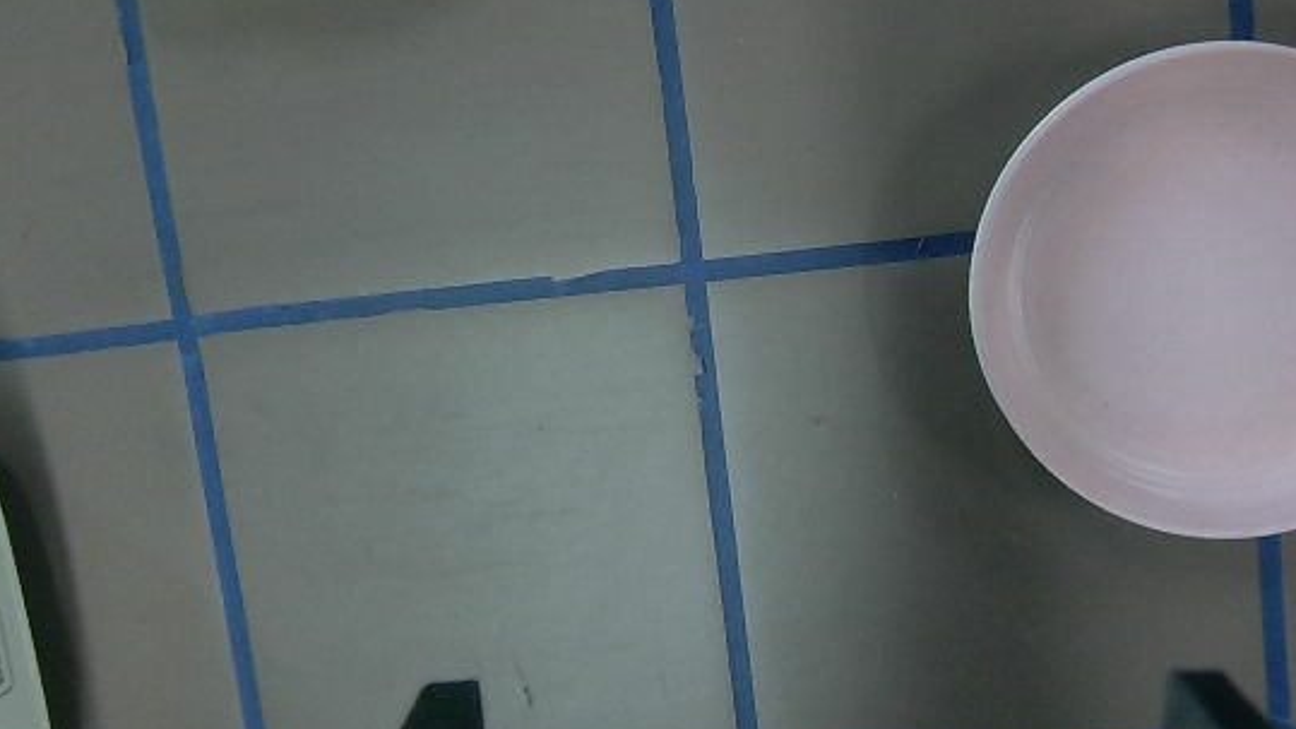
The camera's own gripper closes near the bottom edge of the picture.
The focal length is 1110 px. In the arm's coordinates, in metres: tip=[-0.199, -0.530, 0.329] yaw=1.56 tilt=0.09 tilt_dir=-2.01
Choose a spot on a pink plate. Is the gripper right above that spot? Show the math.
Pink plate: pixel (1229, 270)
Going straight down, the gripper lands at: (823, 367)
Gap right in the picture ≈ 0.174 m
Gap up in the picture ≈ 0.041 m
Picture right, in the arm's axes = (cos(yaw), sin(yaw)) = (cos(1.56), sin(1.56)) = (0.011, 1.000)
Picture up, in the arm's axes = (-sin(yaw), cos(yaw)) = (-1.000, 0.011)
Move = gap right * picture right + gap up * picture up = 0.174 * (0.011, 1.000) + 0.041 * (-1.000, 0.011) = (-0.039, 0.174) m
Target = tip + move = (-0.199, -0.530) + (-0.039, 0.174) = (-0.238, -0.356) m
Distance to move = sqrt((-0.039)^2 + 0.174^2) = 0.178 m
Lined up (within 0.02 m)? 0.178 >= 0.02, so no
